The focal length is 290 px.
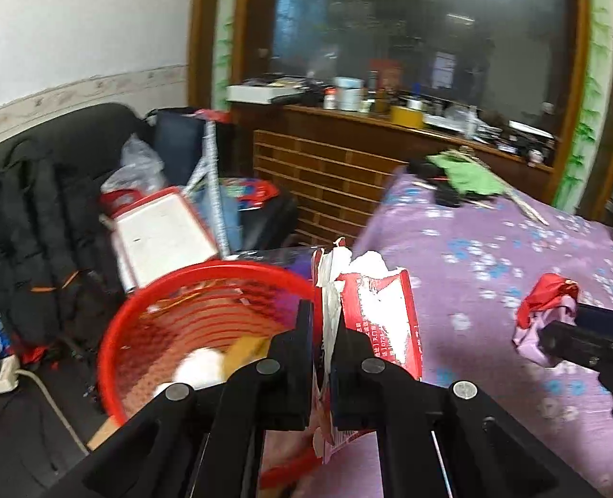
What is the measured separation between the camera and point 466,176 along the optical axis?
551 mm

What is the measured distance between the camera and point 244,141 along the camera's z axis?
3.641ft

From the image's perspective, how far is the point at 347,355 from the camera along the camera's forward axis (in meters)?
0.088

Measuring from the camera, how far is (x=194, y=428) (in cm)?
6.5

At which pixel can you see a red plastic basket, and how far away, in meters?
(208, 291), 0.283 meters

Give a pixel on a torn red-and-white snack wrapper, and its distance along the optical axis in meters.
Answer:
[380,310], 0.128 meters

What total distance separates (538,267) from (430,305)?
0.257 meters

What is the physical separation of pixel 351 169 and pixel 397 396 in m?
0.929

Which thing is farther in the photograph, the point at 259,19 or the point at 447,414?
the point at 259,19

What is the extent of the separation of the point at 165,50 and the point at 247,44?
1.684 feet

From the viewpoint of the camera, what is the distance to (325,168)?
0.984 metres

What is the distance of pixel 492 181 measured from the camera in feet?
1.792

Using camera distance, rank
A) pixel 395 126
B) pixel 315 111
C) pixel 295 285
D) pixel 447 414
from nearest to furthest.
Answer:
1. pixel 447 414
2. pixel 295 285
3. pixel 395 126
4. pixel 315 111

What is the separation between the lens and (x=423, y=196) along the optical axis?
54.2cm

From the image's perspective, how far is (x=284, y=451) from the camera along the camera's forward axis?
0.615 ft

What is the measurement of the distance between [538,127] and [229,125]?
1.163 m

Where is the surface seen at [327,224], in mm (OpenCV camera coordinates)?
(78, -93, 1096)

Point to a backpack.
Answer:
(36, 224)

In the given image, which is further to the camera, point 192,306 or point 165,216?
point 165,216

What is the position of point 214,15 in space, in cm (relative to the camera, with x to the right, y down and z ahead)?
(-43.3, -103.3, 95.5)
